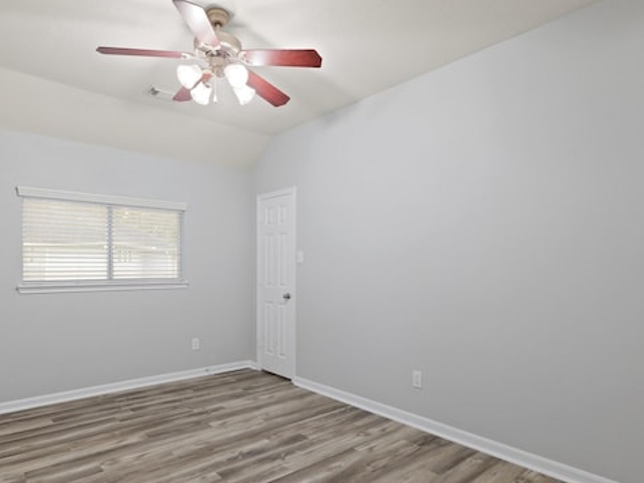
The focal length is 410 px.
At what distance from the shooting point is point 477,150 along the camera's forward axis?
299 cm

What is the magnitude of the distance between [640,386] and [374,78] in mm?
2659

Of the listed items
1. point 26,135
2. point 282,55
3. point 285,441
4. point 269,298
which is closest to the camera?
point 282,55

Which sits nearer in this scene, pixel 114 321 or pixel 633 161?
pixel 633 161

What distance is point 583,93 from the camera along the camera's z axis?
8.26ft

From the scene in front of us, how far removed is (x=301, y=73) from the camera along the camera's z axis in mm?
3235

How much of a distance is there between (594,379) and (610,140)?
135 cm

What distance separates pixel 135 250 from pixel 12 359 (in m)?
1.45

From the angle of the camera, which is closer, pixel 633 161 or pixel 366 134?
pixel 633 161

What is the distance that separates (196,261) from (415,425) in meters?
2.86

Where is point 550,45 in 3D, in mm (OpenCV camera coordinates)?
(1398, -1207, 2663)

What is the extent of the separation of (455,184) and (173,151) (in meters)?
2.94

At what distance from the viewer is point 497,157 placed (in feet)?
9.47

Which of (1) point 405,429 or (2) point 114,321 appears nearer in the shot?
(1) point 405,429

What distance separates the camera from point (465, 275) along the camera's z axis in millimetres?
3020

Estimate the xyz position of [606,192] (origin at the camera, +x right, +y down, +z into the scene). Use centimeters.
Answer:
(159, -27, 241)

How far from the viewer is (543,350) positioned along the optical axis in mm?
2623

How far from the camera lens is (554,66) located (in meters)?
2.64

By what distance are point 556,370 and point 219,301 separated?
3.48 meters

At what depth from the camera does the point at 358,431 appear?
3.13 m

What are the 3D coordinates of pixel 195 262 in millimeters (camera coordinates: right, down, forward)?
(-1455, 241, 4648)

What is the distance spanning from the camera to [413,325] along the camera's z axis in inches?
130

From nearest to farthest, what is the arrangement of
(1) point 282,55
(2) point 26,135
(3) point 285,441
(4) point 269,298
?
(1) point 282,55
(3) point 285,441
(2) point 26,135
(4) point 269,298
